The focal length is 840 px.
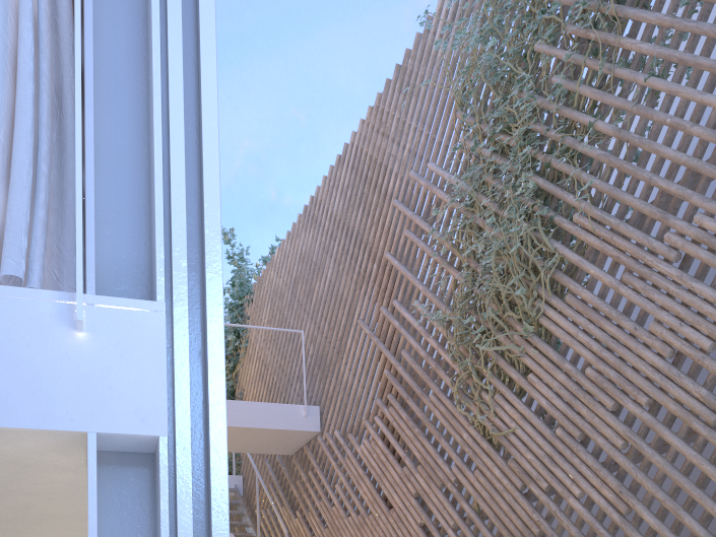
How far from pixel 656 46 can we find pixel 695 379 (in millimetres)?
1052

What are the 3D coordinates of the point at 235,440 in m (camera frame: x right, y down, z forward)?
(-0.78, 1.02, 5.29)

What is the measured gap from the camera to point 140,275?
3.74ft

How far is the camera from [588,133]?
3079 millimetres

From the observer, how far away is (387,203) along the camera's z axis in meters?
4.90

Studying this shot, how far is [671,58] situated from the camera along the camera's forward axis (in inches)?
117

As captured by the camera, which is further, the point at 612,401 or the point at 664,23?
the point at 664,23

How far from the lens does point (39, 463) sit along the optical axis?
1051mm

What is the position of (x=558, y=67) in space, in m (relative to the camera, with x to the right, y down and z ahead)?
(0.74, -0.68, 3.59)

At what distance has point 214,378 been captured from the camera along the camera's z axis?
1.03m

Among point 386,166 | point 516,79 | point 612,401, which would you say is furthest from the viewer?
point 386,166

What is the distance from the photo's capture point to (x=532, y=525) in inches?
119

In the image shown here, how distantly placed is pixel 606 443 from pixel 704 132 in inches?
36.2

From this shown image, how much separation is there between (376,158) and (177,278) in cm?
413

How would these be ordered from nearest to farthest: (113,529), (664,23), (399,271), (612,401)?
(113,529) → (612,401) → (664,23) → (399,271)

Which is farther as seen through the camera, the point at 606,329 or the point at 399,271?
the point at 399,271

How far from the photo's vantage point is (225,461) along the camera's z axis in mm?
986

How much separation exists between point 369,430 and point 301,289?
5.66 ft

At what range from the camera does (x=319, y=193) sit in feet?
19.3

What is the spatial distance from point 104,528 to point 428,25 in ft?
12.4

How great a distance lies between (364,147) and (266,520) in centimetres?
247

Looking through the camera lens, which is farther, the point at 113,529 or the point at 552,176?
the point at 552,176

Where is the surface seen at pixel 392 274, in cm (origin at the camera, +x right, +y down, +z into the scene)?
(18, 4, 468)
